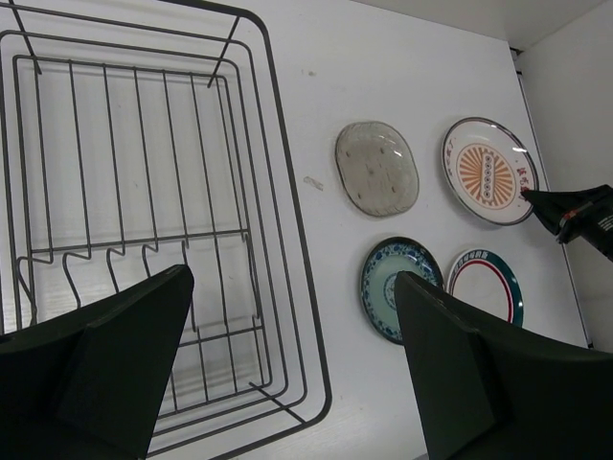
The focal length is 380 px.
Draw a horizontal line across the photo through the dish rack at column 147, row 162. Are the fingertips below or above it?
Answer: Below.
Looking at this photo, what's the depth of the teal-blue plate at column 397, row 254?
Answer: Approx. 543 mm.
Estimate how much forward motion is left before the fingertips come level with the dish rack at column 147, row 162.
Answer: Approx. 240 mm.
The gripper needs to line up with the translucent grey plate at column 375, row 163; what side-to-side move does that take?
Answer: 108 mm right.
